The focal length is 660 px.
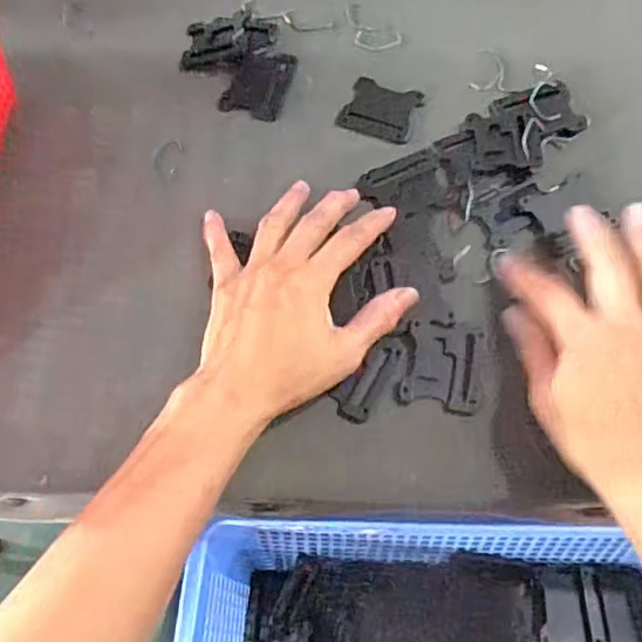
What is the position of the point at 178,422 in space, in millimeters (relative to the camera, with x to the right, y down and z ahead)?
(-70, 50, 326)

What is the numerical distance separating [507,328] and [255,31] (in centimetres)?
28.9

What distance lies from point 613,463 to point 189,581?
236 millimetres

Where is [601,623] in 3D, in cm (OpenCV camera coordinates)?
(17.1, 18.4, 40.6)

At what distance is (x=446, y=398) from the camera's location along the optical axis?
0.37 metres

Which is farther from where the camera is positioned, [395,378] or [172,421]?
[395,378]

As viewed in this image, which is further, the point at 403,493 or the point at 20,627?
the point at 403,493

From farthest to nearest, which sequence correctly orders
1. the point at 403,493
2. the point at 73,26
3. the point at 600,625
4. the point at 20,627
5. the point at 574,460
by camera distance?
1. the point at 73,26
2. the point at 600,625
3. the point at 403,493
4. the point at 574,460
5. the point at 20,627

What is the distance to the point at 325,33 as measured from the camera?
19.25 inches

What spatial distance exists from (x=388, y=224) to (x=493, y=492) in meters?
0.17

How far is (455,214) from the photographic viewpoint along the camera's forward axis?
41.2 centimetres

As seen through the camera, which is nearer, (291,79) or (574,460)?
(574,460)

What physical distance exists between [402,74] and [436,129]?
5.5 centimetres

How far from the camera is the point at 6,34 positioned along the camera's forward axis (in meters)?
0.50

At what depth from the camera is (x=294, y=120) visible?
18.06 inches

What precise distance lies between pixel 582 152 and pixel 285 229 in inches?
7.86

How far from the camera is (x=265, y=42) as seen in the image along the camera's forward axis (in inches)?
18.99

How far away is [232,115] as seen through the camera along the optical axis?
464 millimetres

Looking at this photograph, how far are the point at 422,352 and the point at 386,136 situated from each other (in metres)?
0.16

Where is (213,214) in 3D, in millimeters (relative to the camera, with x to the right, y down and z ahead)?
(-68, -67, 421)

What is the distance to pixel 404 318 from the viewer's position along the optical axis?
0.38 meters

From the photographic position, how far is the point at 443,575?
0.42 m

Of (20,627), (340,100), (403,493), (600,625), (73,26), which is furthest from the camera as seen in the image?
(73,26)
